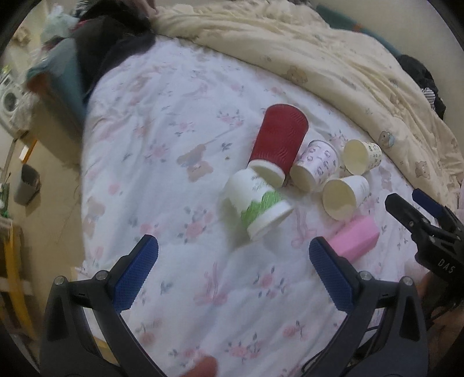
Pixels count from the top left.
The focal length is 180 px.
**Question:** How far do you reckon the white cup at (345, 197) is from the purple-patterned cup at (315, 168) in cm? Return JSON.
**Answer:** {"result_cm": 7.0}

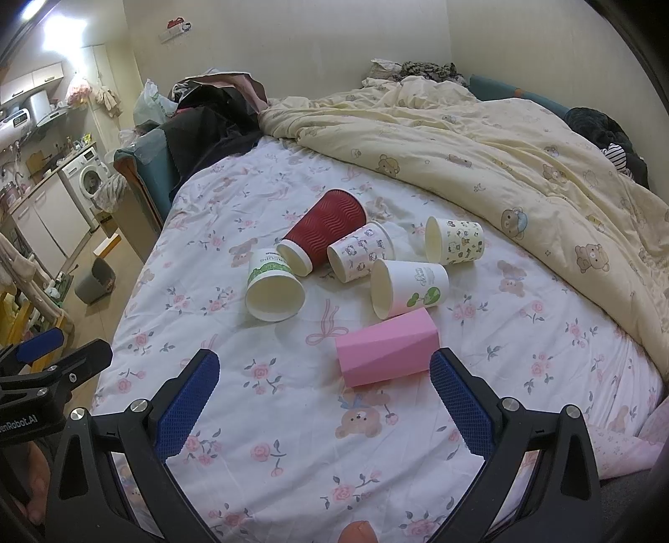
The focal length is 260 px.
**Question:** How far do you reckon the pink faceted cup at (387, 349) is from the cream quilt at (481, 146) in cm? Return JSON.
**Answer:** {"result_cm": 56.0}

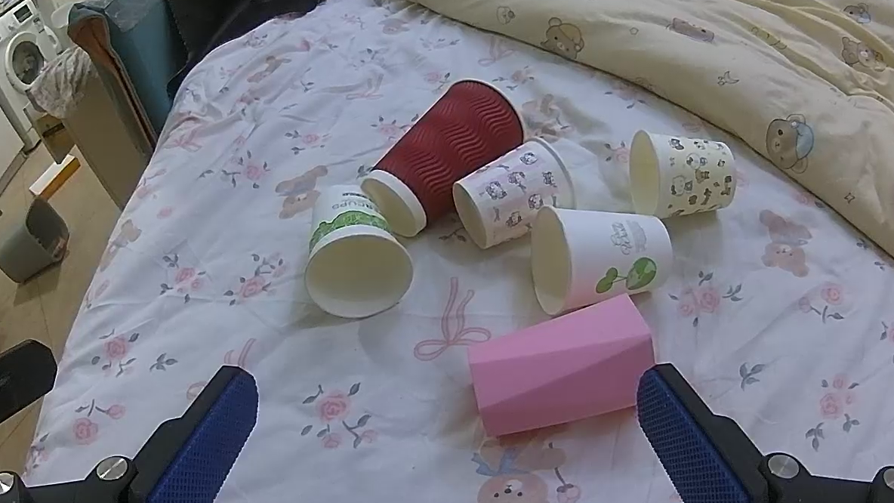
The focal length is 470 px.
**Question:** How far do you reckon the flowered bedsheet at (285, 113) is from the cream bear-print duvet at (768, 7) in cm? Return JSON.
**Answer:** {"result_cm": 66.7}

